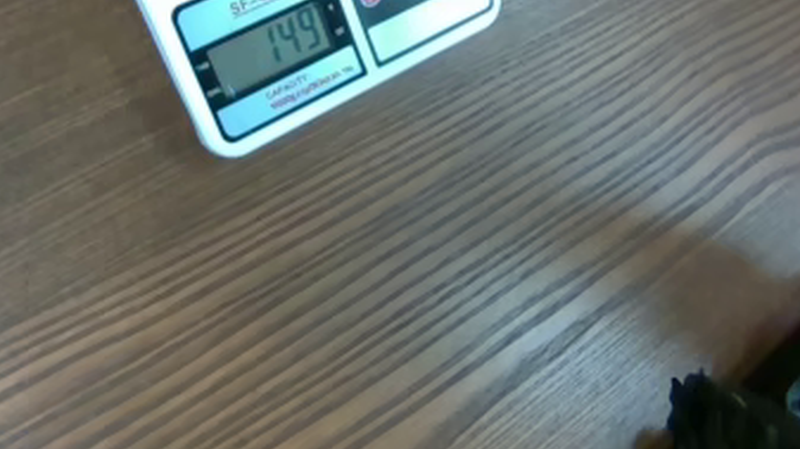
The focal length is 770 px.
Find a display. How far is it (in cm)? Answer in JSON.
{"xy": [288, 41], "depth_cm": 30.2}
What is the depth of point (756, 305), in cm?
44.0
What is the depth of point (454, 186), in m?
0.356
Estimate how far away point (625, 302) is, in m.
0.398
